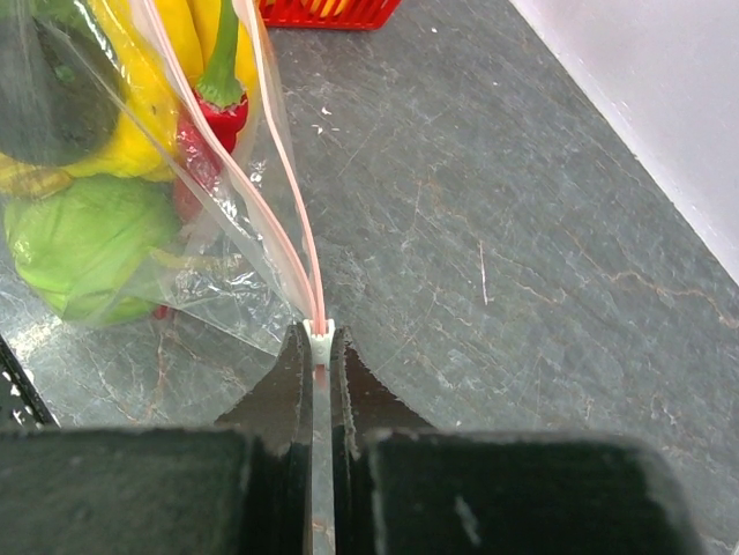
how far away is the point at (673,160) from the camera in this shot 26.2 inches
Note to self: check how much farther the point at (689,454) is from the camera than the point at (280,415). 18.3 inches
Please tell me the depth of the point at (320,249) as seen from the camera. 18.1 inches
Compute the depth of the point at (112,162) in camera coordinates. 7.9 inches
